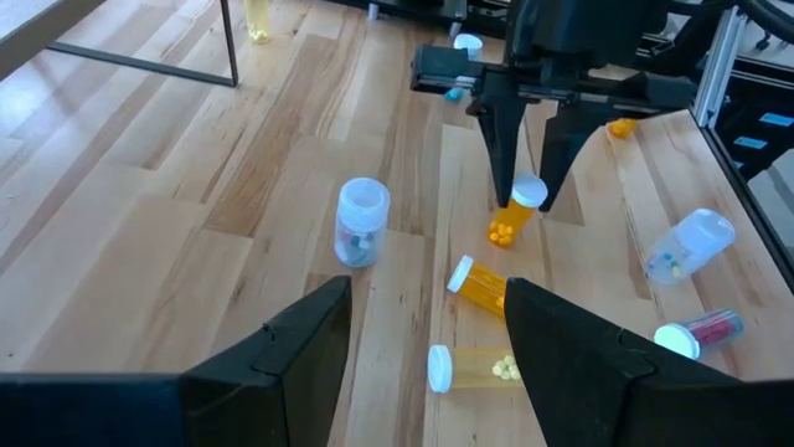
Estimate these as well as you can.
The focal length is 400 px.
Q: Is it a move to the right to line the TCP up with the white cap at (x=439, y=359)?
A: Yes
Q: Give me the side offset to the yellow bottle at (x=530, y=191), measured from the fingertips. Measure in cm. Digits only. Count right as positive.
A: 8.0
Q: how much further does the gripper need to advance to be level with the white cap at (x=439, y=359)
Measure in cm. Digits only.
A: 9.7
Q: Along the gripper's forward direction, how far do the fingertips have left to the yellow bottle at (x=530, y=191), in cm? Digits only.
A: 17.3
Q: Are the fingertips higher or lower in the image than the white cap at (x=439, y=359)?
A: Higher
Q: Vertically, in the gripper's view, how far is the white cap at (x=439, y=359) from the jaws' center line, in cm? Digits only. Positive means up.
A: -9.7
